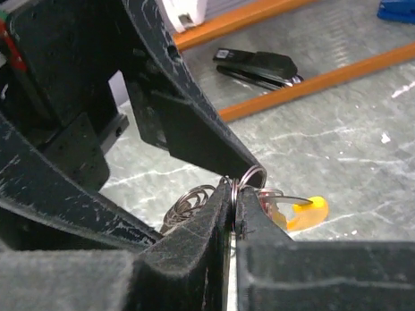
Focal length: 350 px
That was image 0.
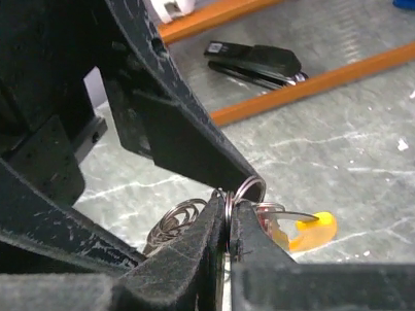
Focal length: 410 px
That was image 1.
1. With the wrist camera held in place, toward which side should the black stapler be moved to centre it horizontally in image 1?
left
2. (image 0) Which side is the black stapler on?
right
